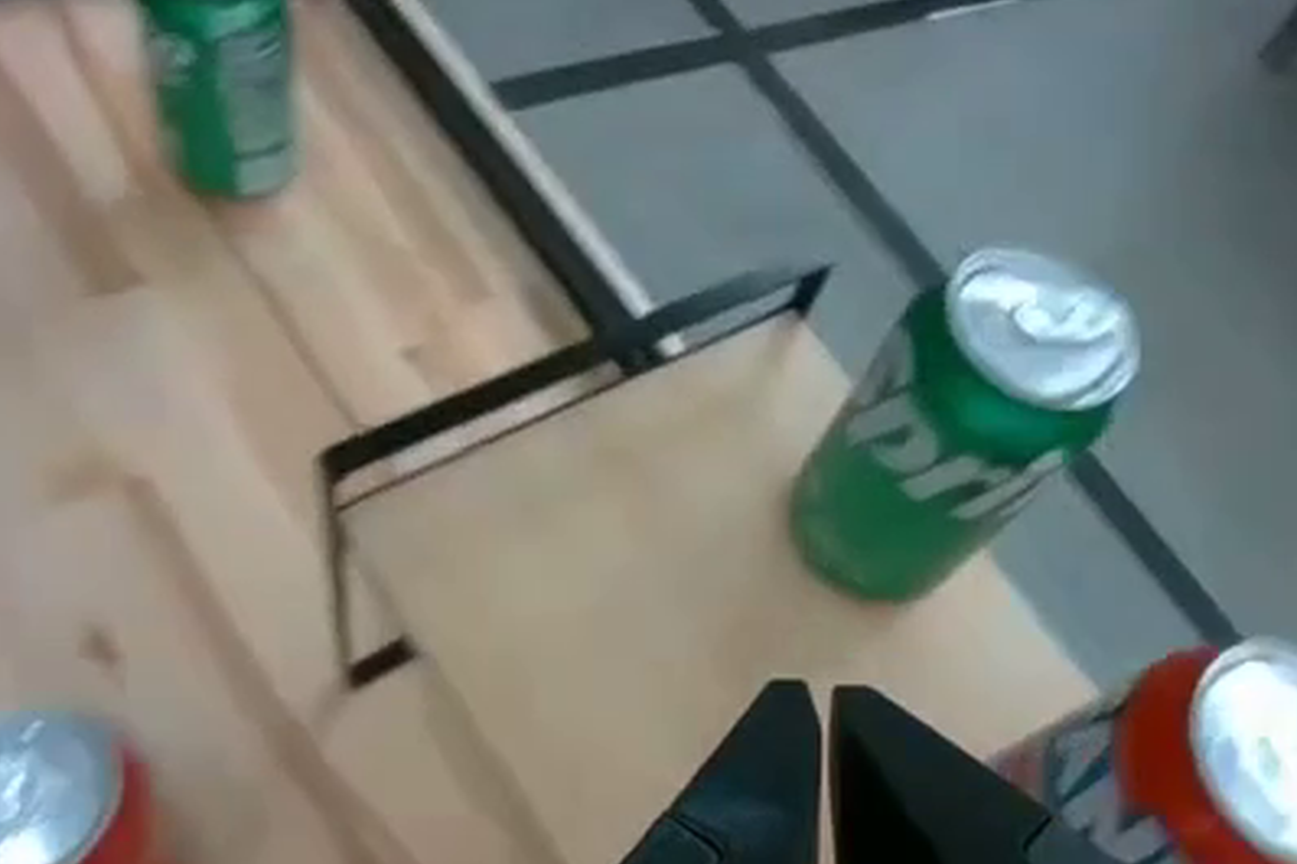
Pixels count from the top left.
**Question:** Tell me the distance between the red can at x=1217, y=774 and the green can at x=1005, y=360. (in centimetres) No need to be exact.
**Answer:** Roughly 12 cm

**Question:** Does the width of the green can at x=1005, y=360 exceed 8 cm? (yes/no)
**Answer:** No

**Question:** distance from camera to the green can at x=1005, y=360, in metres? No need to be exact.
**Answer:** Roughly 0.28 m

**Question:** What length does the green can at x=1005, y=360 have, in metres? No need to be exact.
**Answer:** Roughly 0.12 m

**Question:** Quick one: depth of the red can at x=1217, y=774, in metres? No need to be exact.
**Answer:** Roughly 0.24 m

